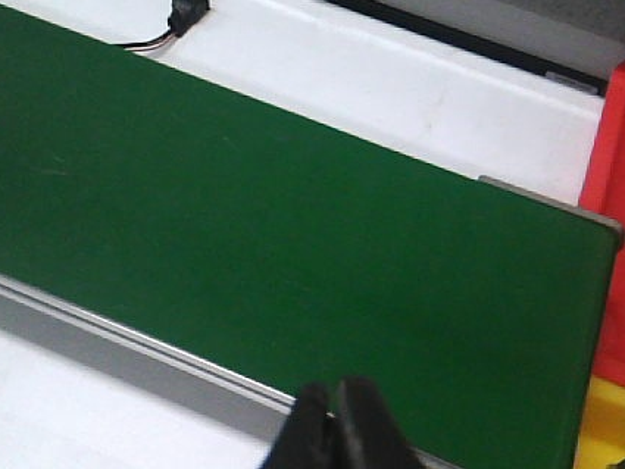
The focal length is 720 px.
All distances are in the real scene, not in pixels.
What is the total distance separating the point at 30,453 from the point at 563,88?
41.1cm

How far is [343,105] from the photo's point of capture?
0.492 metres

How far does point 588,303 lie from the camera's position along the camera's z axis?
1.128ft

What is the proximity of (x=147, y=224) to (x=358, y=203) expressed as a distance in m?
0.104

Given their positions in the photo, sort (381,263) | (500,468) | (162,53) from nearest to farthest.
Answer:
(500,468) < (381,263) < (162,53)

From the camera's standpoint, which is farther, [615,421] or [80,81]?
[80,81]

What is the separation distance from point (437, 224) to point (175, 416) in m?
0.165

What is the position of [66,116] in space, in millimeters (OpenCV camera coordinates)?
(-128, -61, 383)

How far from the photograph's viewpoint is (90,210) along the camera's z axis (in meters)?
0.353

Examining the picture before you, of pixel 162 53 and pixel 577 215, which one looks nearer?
pixel 577 215

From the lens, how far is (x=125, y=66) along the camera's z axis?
404 mm

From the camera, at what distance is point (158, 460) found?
0.358 meters

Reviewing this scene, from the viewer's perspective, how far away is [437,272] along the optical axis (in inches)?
13.67

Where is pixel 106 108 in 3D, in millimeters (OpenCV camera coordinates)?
(-109, -67, 388)

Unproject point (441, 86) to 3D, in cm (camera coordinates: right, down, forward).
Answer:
(9.1, -10.4, 50.8)

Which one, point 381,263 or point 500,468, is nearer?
point 500,468

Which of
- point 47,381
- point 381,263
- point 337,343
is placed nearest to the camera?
point 337,343

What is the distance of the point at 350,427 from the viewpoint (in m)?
0.097

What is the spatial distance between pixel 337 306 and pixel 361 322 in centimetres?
1.3

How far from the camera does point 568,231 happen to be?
14.38 inches

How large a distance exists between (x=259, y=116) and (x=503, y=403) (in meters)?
0.193

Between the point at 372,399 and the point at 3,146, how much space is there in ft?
1.041

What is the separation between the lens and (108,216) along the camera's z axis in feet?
1.154
